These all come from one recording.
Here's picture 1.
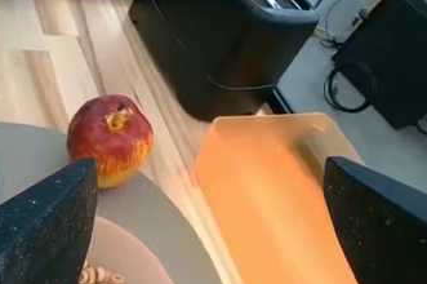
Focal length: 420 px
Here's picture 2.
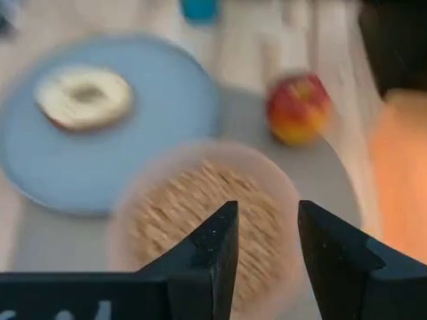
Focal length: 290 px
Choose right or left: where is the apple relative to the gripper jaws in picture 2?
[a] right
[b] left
[a]
